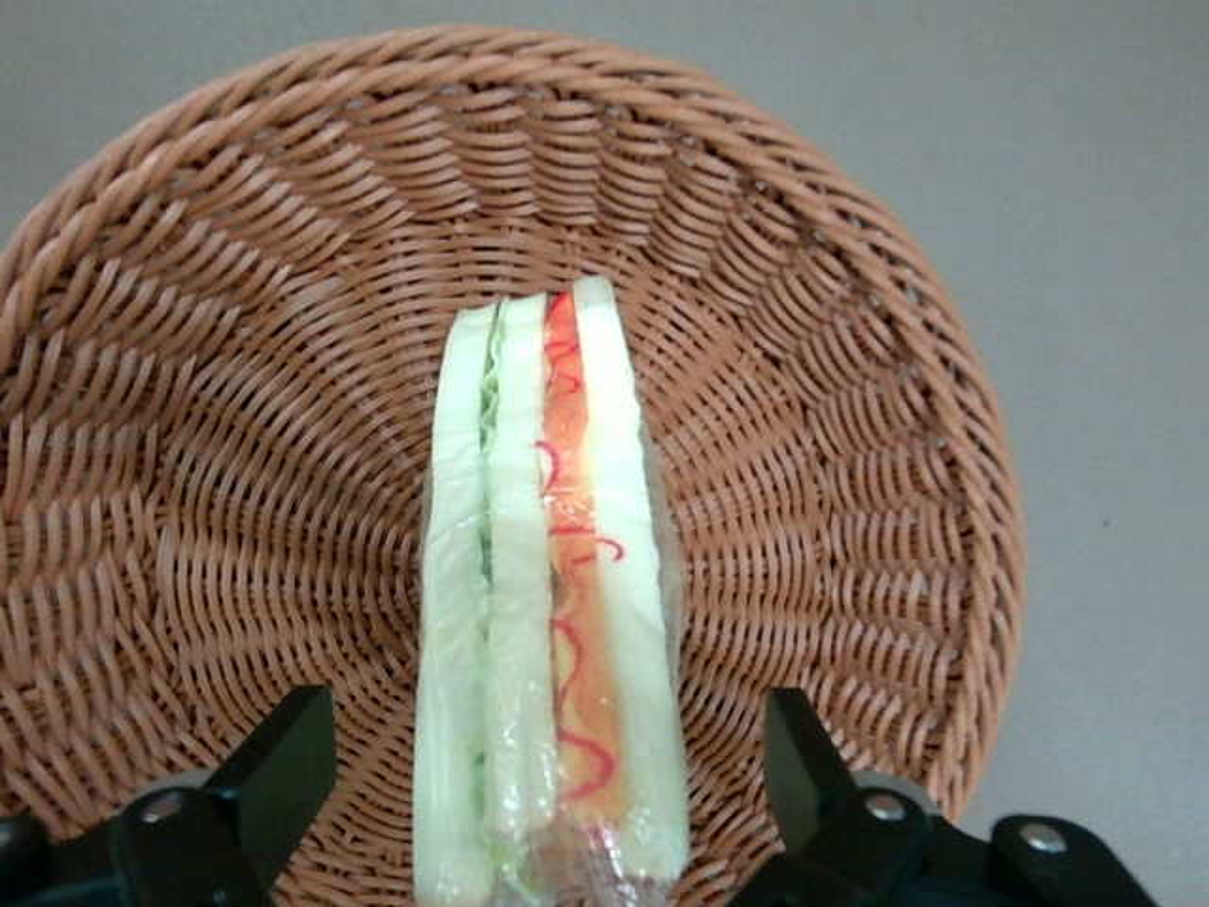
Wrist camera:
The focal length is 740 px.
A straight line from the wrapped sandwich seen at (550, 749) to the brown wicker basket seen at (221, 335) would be 168 millimetres long.
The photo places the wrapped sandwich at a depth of 128 millimetres.
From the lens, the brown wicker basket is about 221 millimetres away.
